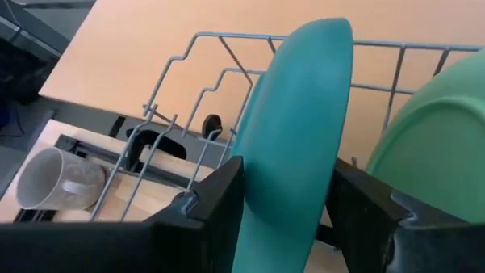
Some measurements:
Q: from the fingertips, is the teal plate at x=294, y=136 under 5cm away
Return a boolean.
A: True
